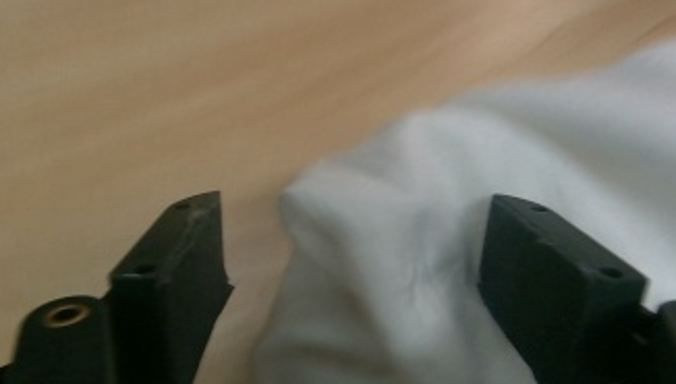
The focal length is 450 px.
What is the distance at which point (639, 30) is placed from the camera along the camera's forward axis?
195 mm

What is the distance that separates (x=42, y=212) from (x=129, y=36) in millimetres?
85

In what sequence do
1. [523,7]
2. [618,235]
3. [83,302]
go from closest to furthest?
[83,302] < [618,235] < [523,7]

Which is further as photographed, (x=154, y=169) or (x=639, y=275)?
(x=154, y=169)

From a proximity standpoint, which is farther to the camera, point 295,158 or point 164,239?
point 295,158

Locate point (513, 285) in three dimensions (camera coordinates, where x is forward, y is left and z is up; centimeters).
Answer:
(9.5, -3.6, -2.0)

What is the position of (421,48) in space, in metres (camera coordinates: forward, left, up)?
(0.188, -0.034, 0.058)

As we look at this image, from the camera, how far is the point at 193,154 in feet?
0.534

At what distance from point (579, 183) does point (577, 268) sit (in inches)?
3.67

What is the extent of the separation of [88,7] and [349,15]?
0.117m

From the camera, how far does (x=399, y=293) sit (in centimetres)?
11.7

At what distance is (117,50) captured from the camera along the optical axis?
0.186 metres

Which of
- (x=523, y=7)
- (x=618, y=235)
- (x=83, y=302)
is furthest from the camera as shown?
(x=523, y=7)

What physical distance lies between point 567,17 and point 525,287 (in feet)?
0.505

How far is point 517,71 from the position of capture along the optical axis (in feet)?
0.601

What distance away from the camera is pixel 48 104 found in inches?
6.80

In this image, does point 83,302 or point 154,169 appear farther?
point 154,169

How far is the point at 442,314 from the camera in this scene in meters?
0.116

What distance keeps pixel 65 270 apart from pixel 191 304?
3.41 inches

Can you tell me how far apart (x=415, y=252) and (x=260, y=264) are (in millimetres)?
49

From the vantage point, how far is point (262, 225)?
15.0 centimetres

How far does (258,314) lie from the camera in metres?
0.131

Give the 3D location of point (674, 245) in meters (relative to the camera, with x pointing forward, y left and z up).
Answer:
(0.150, -0.109, -0.018)
